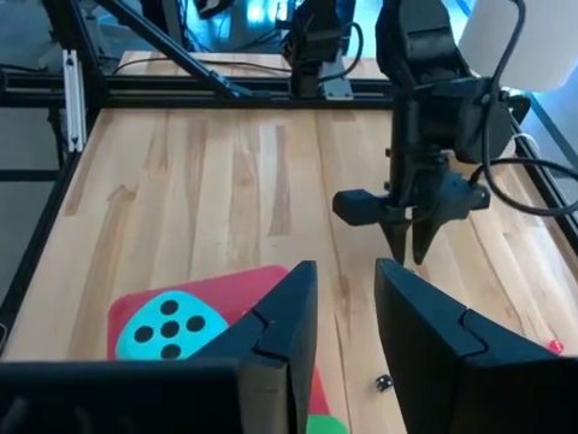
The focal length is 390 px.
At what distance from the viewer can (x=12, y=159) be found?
1.809 m

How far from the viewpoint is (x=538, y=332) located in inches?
18.12

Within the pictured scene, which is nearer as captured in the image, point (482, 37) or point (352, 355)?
point (352, 355)

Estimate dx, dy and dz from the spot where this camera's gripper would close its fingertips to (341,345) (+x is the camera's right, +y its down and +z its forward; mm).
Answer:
(43, 129, 339)

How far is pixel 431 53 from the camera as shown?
37.9 cm

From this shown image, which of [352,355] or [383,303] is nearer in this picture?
[383,303]

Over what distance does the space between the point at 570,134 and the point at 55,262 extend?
2541mm

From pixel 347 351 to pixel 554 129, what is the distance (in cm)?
232.6

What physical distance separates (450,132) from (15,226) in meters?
1.724

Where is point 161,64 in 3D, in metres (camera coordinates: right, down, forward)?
(-0.247, -0.299, 0.783)

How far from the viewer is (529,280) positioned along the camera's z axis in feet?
1.657

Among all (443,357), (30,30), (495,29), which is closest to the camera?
(443,357)

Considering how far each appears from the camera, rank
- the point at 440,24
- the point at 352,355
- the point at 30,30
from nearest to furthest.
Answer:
the point at 440,24
the point at 352,355
the point at 30,30

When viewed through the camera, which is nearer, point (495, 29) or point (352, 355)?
point (352, 355)

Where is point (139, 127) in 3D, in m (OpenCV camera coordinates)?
(-0.250, -0.151, 0.673)

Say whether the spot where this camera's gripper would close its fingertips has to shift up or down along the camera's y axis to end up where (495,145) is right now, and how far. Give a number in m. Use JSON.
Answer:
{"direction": "up", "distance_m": 0.084}

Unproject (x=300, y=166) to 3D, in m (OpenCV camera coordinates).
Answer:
(0.019, -0.080, 0.627)

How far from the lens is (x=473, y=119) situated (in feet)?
1.100

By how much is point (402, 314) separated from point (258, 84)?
717mm

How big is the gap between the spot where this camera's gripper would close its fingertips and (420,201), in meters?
0.341

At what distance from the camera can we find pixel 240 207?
1.867 feet

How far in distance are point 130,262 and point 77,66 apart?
340mm

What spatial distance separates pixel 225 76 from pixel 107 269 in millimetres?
438

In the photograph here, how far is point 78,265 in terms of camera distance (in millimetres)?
505

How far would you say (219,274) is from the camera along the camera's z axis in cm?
50.2

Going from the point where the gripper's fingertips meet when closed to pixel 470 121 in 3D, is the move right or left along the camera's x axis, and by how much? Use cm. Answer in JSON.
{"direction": "right", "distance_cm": 14.2}

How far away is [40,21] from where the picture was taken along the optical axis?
266.5 cm
